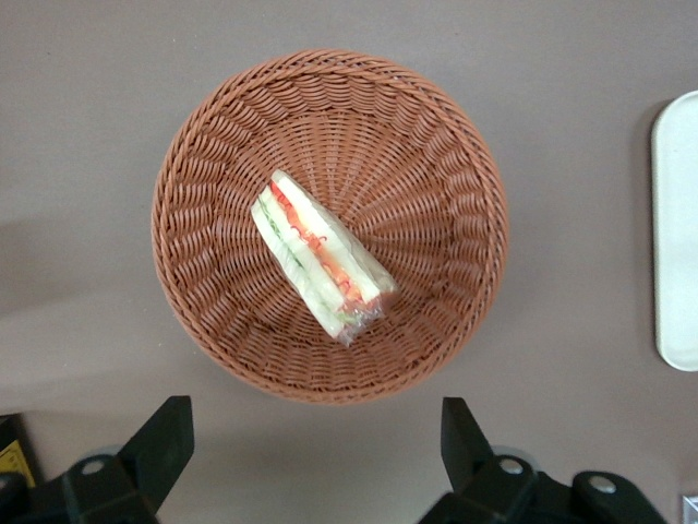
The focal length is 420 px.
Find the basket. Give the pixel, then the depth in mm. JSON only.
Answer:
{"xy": [207, 165], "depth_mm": 355}

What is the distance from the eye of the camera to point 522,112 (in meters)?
0.372

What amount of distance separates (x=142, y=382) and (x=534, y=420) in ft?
1.353

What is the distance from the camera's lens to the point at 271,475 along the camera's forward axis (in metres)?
0.461

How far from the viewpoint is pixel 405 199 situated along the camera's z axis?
374mm

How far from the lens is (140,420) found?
447 mm

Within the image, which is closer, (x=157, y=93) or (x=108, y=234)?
(x=157, y=93)

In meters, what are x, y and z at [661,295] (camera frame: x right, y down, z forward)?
(0.298, 0.027, 0.405)

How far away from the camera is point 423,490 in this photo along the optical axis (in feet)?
1.524

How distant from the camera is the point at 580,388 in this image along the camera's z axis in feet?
1.425

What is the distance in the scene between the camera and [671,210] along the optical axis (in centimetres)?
39.1

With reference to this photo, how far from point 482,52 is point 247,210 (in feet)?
0.806

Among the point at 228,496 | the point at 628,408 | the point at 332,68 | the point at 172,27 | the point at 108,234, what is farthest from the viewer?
the point at 228,496

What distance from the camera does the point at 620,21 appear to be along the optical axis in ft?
1.165

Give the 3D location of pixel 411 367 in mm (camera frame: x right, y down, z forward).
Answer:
(53, 89, 376)

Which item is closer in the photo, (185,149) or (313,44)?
(185,149)

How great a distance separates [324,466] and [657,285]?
0.385 metres

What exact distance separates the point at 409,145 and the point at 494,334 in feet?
0.666
